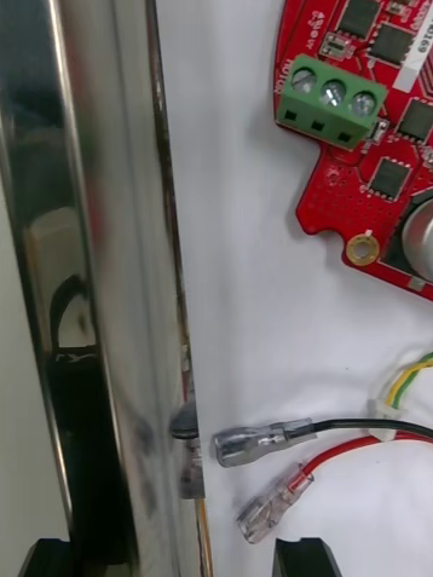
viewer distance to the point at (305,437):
10.5 centimetres.
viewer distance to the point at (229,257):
10.0 centimetres.
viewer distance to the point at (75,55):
6.6 centimetres.
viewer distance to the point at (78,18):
6.7 centimetres.
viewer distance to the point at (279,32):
8.9 centimetres.
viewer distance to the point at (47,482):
11.4 centimetres.
